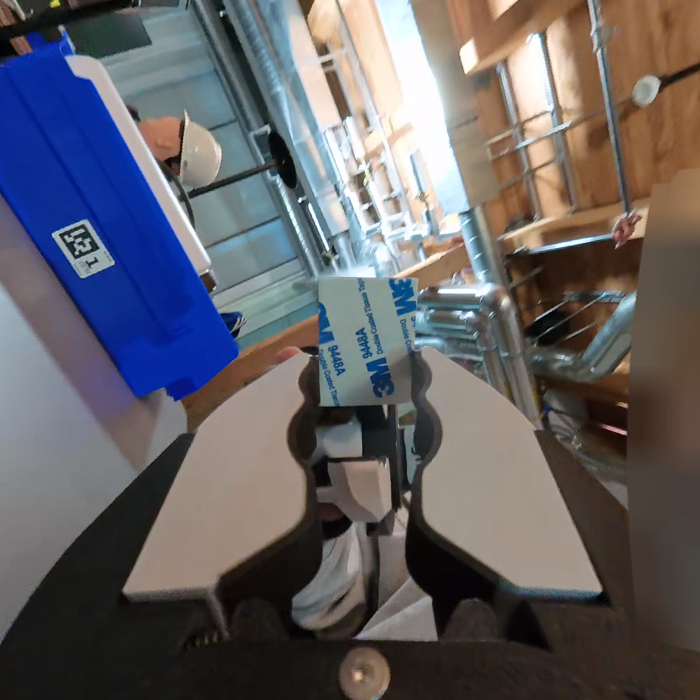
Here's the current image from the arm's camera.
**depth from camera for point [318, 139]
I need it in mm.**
4901 mm

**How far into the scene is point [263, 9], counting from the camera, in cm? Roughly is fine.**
464 cm

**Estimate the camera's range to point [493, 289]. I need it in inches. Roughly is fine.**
109 in

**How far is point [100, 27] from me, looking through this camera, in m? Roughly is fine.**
4.96 m

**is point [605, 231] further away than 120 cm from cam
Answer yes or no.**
yes

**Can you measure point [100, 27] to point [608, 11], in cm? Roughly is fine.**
500 cm

